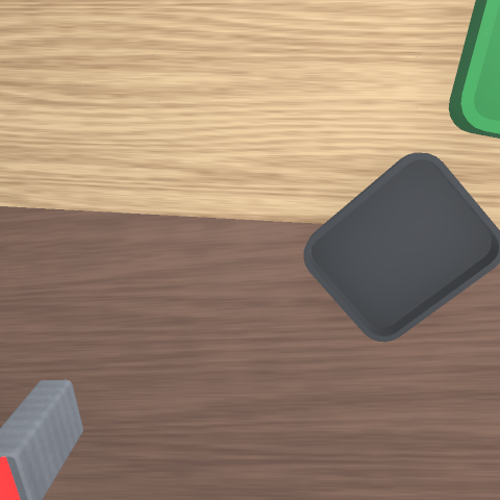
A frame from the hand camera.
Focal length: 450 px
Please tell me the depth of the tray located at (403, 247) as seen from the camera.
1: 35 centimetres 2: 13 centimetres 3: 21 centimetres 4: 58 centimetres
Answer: 1
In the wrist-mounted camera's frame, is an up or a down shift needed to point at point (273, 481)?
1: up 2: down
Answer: 2
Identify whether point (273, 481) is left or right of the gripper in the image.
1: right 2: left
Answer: 2
